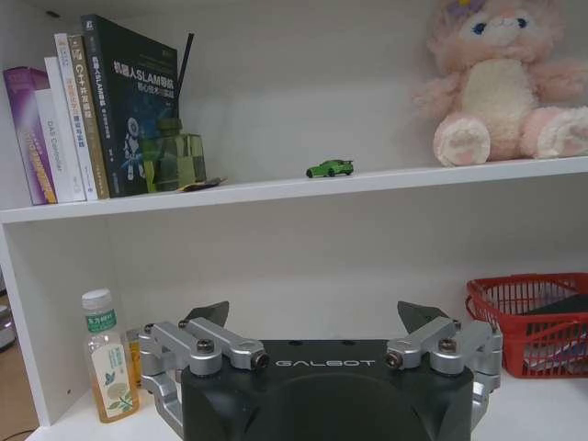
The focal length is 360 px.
1. What's nearer the camera in this picture, the spot at pixel 424,123 or the shelf at 275,188?
The shelf at 275,188
2. What's nearer the camera in this picture, the spot at pixel 399,146 or the spot at pixel 486,39?
The spot at pixel 486,39
3. What's nearer the camera in this picture, the spot at pixel 87,66 or the spot at pixel 241,283?
The spot at pixel 87,66
4. Let me check the distance from the spot at pixel 79,220 to the shelf at 275,188. A rough figure will do.
423 millimeters
5. What is the depth value of the spot at pixel 333,156? A rough figure will do.
684 millimeters
6. How far would I have to move to get from the spot at pixel 424,123 to the spot at pixel 486,39 in a straight line? A rough figure will do.
164 millimeters
7. Quick one: depth of the spot at pixel 79,220? A rough figure will do.
664 millimeters
8. Quick check: how far is the spot at pixel 241,283 from the spot at pixel 333,156? A rough figure will do.
316 millimeters
